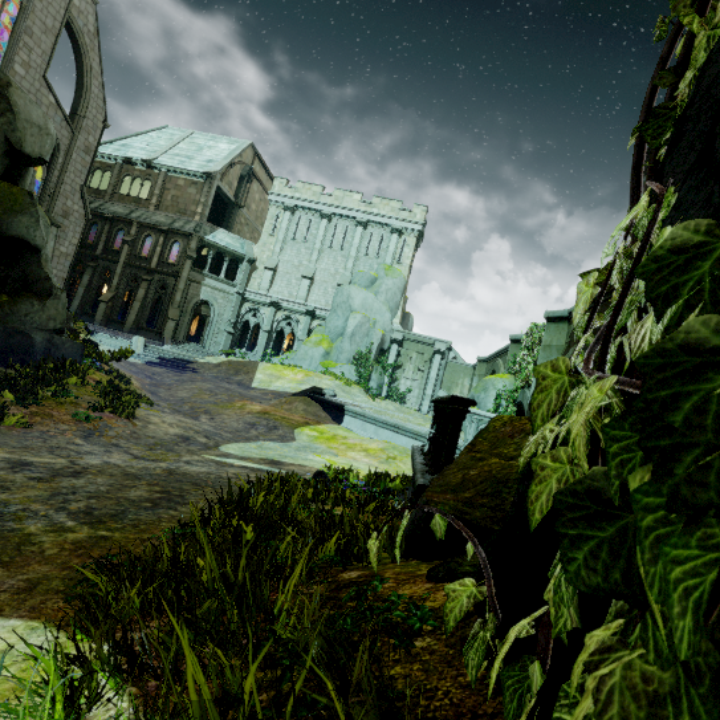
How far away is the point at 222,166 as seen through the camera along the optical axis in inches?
1415

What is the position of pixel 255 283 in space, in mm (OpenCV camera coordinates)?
(-9148, -6742, 36585)

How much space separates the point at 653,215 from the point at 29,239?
1307cm

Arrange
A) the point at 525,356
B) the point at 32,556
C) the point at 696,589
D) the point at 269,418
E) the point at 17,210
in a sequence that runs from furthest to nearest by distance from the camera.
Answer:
1. the point at 525,356
2. the point at 269,418
3. the point at 17,210
4. the point at 32,556
5. the point at 696,589

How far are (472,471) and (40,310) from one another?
11.6m

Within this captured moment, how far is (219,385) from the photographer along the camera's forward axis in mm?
21870

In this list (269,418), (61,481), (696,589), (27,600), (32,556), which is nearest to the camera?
(696,589)

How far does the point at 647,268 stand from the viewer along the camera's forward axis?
0.99 meters

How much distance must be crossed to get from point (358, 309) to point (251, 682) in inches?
1289

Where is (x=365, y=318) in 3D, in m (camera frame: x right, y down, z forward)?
(0.36, -3.21, 32.49)

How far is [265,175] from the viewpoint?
44701 millimetres

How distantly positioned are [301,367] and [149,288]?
1397 cm

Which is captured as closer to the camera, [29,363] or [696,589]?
[696,589]

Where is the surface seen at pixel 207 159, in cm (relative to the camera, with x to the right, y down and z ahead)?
(-1348, -1770, 3684)

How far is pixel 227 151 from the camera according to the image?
38149 millimetres

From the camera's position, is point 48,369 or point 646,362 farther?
point 48,369

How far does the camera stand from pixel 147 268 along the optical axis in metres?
33.5

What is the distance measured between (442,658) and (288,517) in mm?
2653

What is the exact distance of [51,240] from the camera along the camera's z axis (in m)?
26.4

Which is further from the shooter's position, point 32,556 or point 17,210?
point 17,210

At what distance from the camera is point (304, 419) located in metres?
16.0

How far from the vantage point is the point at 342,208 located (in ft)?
120

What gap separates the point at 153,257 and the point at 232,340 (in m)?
9.03
